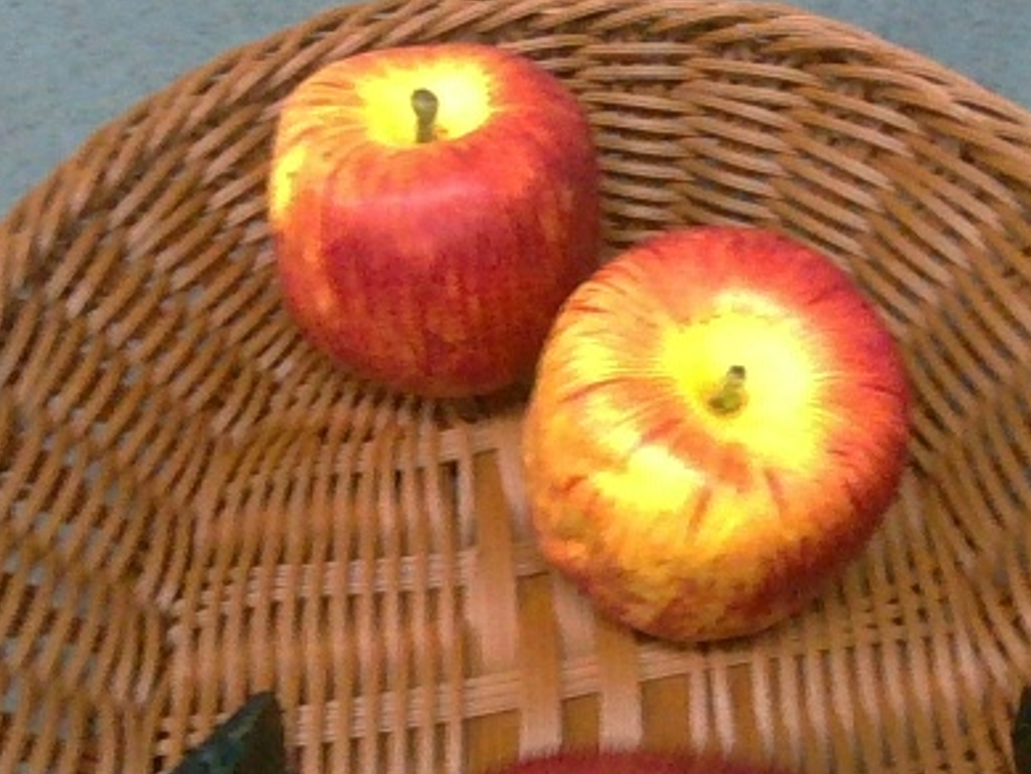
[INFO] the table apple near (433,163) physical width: 6.4 cm
